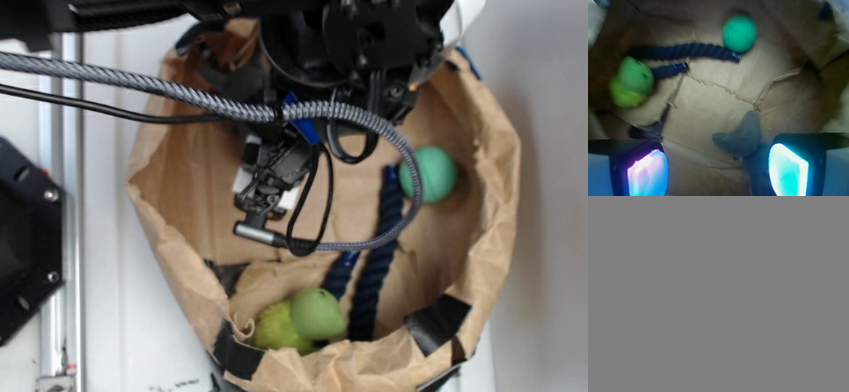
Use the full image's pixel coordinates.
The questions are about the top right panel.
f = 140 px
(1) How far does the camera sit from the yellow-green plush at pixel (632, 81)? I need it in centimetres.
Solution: ~13.8 cm
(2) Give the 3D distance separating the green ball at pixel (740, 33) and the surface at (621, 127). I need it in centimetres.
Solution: ~20.0 cm
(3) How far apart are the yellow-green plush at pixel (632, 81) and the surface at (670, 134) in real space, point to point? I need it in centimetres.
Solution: ~8.5 cm
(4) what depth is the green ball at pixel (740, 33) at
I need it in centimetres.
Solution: ~15.4 cm
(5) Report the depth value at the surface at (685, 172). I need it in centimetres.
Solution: ~18.6 cm
